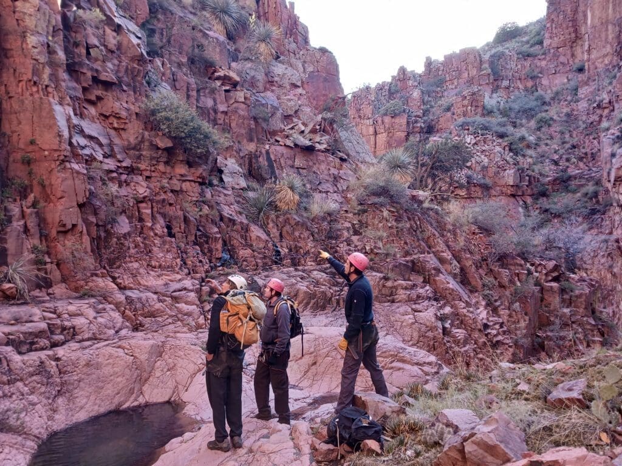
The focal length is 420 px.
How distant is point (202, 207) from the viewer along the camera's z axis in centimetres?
1085

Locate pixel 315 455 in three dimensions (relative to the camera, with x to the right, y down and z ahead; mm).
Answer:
(46, 2277, 4273)

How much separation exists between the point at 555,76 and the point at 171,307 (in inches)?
1589

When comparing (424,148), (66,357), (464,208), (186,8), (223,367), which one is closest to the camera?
(223,367)

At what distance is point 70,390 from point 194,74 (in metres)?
10.7

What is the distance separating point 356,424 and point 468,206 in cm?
1532

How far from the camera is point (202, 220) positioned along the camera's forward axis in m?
10.7

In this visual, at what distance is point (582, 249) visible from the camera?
19281 millimetres

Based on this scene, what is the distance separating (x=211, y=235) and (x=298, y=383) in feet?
15.4

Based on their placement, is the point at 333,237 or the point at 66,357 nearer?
the point at 66,357

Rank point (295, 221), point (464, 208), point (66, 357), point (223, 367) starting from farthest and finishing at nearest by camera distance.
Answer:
point (464, 208)
point (295, 221)
point (66, 357)
point (223, 367)

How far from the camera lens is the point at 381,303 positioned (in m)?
10.9

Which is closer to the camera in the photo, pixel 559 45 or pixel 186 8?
pixel 186 8

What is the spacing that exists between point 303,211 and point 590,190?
22.0 metres

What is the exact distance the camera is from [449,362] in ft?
33.4

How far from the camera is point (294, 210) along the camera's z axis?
40.4ft

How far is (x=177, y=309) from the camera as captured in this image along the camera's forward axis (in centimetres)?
865

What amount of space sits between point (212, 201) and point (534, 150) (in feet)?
92.0

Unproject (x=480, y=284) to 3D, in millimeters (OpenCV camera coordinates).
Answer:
(5341, 1634, 13180)

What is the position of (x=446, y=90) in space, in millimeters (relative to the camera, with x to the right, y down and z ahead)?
(13689, -14489, 42438)

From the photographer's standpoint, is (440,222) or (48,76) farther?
(440,222)

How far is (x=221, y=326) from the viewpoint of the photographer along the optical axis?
4.65 meters

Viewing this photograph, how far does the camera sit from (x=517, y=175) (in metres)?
28.0
